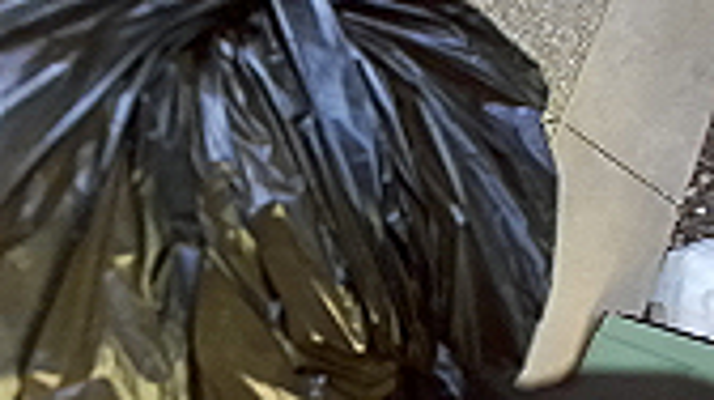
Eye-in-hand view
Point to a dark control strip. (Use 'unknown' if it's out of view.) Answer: unknown
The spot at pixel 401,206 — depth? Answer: about 14.0 centimeters
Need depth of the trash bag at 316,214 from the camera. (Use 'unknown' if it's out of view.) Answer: about 13.0 centimeters
